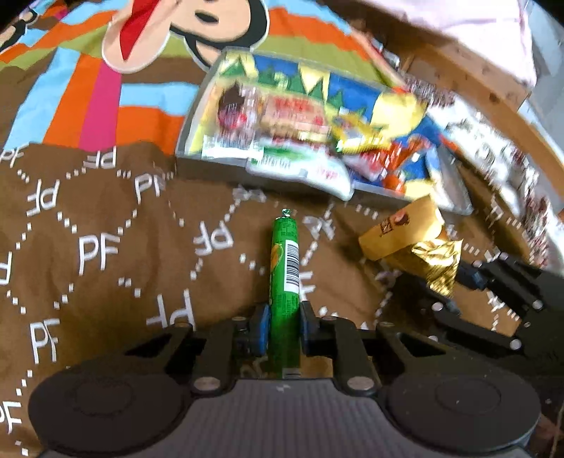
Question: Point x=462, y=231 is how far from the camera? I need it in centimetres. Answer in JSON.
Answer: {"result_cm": 29.8}

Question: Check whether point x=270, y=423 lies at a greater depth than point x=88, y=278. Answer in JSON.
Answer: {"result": false}

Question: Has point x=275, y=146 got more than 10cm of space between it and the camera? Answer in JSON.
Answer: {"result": true}

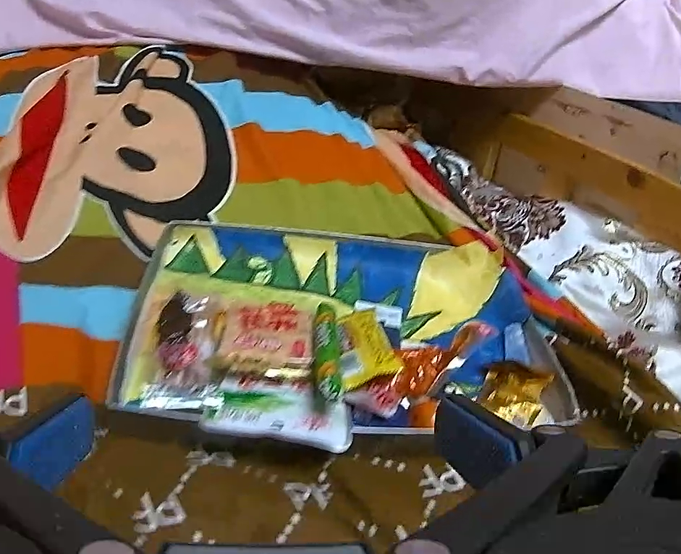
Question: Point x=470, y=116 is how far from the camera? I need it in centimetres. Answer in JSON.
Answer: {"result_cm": 94.8}

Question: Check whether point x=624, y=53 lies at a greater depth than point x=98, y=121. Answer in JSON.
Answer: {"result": true}

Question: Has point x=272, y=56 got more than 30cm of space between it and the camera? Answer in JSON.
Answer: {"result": true}

